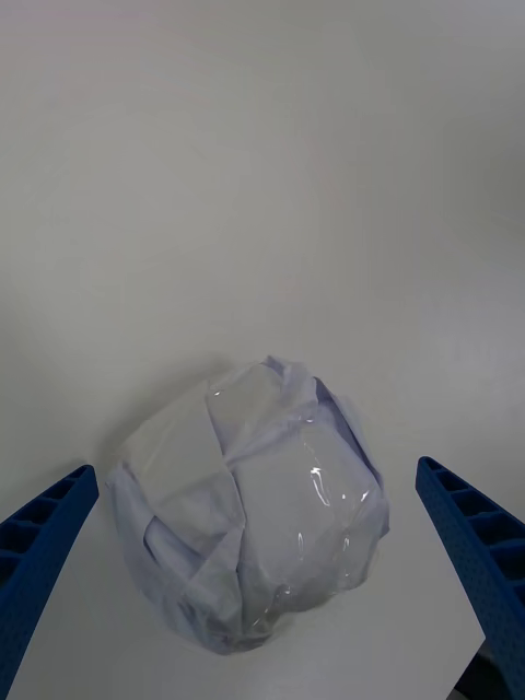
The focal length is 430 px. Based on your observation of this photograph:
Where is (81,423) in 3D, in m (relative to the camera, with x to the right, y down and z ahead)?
(-0.063, 0.025, 0.151)

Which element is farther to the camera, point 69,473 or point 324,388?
point 69,473

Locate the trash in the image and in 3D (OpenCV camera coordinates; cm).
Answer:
(252, 503), at (-0.2, 3.5, 9.8)

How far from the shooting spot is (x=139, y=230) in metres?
0.180

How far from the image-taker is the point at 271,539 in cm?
9.6

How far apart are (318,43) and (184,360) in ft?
0.703

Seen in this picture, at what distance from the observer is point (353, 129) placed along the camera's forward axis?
24.2 cm

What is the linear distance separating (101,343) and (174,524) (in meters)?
0.084

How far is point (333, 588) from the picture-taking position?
0.103 metres

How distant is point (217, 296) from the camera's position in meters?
0.183

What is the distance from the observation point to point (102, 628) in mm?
137

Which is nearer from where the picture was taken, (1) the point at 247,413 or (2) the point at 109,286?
(1) the point at 247,413

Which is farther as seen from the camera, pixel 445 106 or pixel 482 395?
pixel 445 106

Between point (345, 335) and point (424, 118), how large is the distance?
0.167m

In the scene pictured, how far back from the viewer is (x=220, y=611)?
9.1 cm

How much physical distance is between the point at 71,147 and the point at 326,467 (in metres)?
0.166

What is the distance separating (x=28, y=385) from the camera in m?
0.149

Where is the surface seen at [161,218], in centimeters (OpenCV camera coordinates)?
(-4.3, -5.8, 18.5)
